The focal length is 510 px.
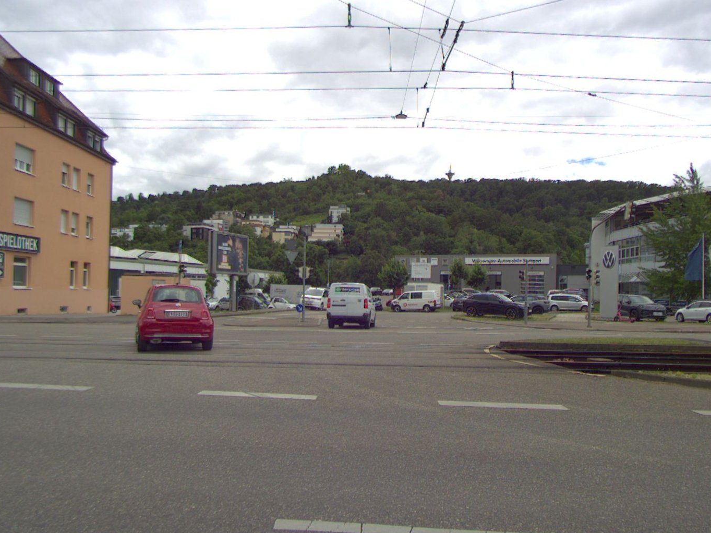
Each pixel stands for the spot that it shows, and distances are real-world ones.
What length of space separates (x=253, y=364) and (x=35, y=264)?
104 feet

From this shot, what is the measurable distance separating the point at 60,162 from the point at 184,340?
30.9m

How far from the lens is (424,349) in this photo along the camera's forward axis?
1095 centimetres

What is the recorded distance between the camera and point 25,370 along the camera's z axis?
692 cm

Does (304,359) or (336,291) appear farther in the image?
(336,291)

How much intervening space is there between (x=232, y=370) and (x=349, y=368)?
5.83 feet

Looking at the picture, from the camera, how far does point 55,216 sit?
35477 millimetres

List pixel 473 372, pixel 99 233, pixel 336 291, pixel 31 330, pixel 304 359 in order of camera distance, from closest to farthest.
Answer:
pixel 473 372 < pixel 304 359 < pixel 31 330 < pixel 336 291 < pixel 99 233

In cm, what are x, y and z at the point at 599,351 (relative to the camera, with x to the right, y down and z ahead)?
(578, 194, 1216)

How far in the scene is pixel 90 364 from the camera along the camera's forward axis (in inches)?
301

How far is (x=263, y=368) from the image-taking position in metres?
7.69

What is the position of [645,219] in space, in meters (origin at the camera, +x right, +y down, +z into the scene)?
(35.59, -5.53, 63.53)

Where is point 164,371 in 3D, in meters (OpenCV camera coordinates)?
(-2.68, 1.41, 7.14)

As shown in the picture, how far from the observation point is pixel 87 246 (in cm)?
3950

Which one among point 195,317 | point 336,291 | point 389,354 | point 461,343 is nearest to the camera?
point 389,354

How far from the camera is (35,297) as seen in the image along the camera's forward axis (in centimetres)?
3313

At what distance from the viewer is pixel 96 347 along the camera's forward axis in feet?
32.6

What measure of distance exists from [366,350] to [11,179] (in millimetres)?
30105

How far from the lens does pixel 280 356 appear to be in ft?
30.3

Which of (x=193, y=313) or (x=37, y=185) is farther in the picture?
(x=37, y=185)

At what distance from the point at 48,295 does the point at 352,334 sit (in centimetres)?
2843

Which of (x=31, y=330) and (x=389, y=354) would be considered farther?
(x=31, y=330)

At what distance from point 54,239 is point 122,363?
32537mm
